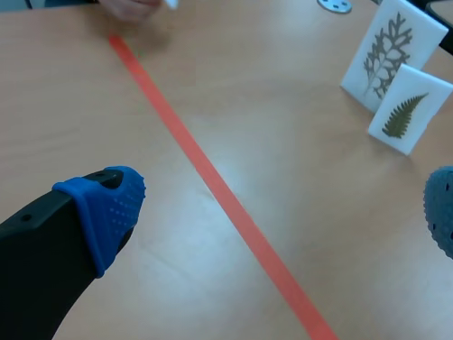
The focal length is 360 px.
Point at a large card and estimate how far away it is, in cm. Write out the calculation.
Location: (391, 50)
Edges: (356, 99), (419, 9)
Size in pixels = sqrt((419 - 356)^2 + (99 - 9)^2) = 110 px
True size: about 14.8 cm
Distance = focal length * true size / size in pixels = 360 * 14.8 / 110 = 48.4 cm
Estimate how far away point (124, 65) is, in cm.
47.5
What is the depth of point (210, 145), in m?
0.415
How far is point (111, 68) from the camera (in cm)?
46.5
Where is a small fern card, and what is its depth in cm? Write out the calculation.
Location: (409, 108)
Edges: (385, 96), (430, 120)
Size in pixels = sqrt((430 - 385)^2 + (120 - 96)^2) = 51 px
True size: about 6.2 cm
Distance = focal length * true size / size in pixels = 360 * 6.2 / 51 = 43.8 cm
